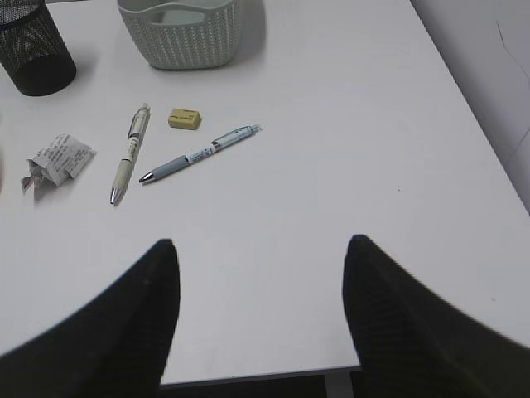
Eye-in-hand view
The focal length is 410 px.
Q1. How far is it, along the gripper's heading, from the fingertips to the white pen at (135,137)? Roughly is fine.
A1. 0.34 meters

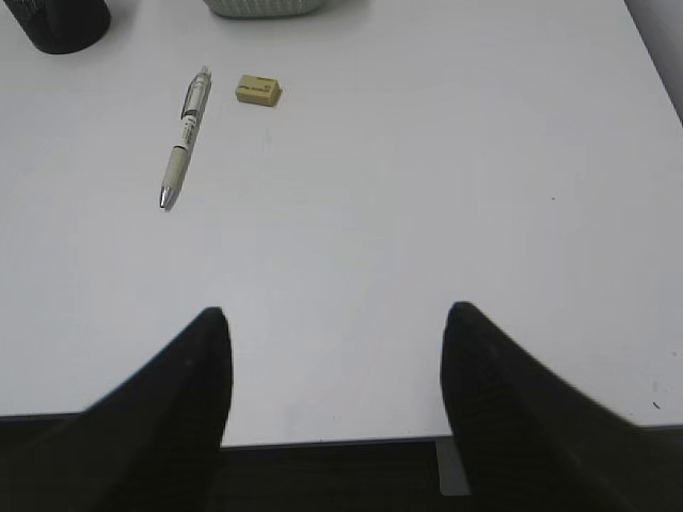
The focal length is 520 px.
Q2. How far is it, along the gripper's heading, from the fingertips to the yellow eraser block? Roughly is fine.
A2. 0.35 meters

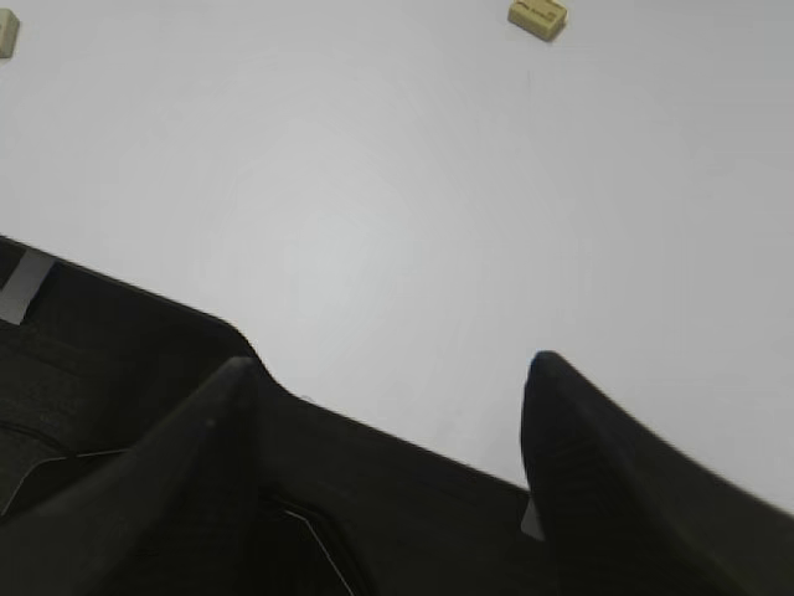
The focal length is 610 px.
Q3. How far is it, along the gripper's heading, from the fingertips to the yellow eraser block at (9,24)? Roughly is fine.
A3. 0.34 meters

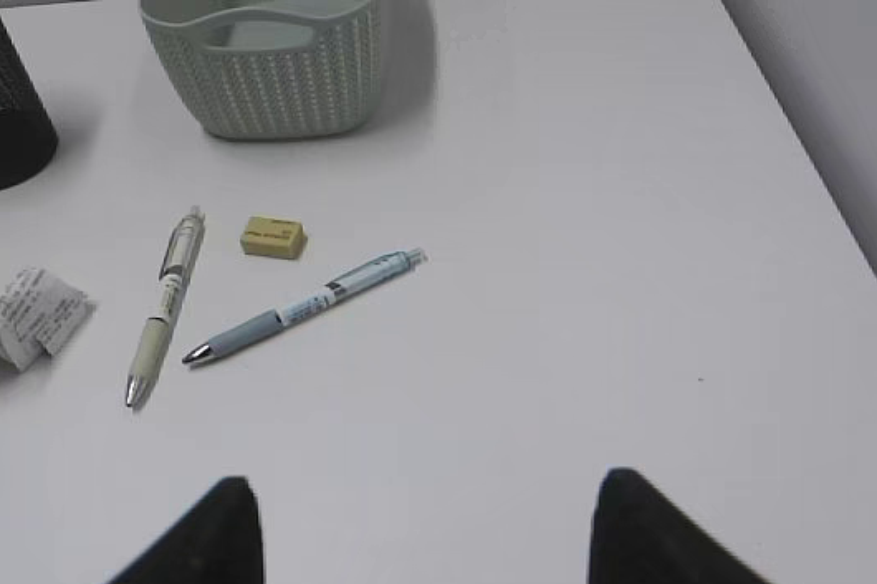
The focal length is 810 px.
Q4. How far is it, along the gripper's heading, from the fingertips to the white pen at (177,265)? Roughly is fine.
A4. 0.34 meters

